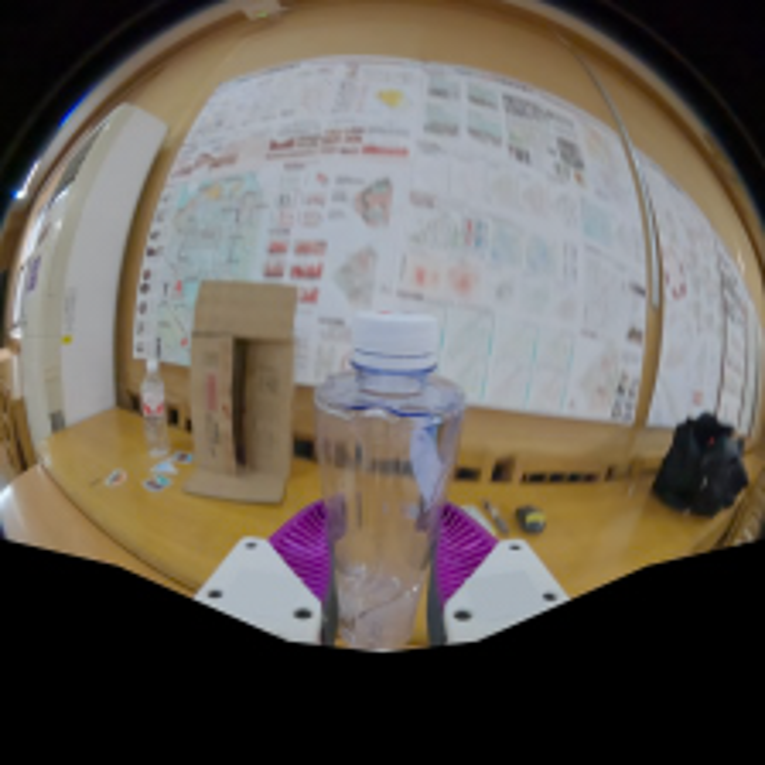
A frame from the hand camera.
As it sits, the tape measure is 0.034 m tall.
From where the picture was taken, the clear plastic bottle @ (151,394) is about 0.518 m away.
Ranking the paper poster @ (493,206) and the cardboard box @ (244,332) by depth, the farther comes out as the paper poster.
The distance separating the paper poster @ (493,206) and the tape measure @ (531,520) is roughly 0.738 m.
